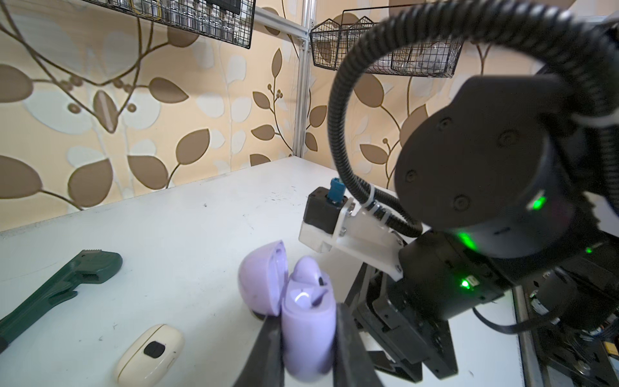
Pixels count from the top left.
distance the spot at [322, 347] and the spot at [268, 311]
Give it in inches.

0.9 inches

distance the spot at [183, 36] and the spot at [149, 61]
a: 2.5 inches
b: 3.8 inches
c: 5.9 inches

b: 3.8 inches

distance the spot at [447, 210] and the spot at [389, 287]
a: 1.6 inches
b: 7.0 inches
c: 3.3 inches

c: 3.3 inches

